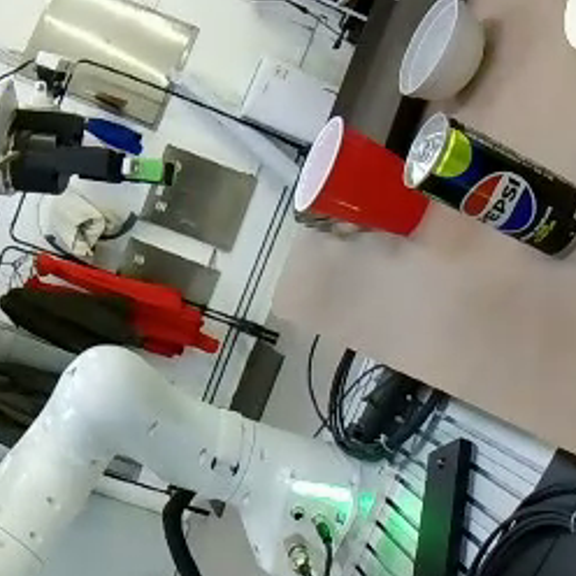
Query: narrower than 4 centimeters, the red cup seen at (354, 175)?
Result: No.
Query: How long is the red cup seen at (354, 175)? (Unit: cm) No need to be exact.
Result: 13
Query: What's the 3D distance the red cup seen at (354, 175) to the can seen at (461, 168)? (Unit: cm) No need to be exact.
Result: 29
Query: Range to the can seen at (461, 168)? (Unit: cm) No need to be exact.
Result: 48
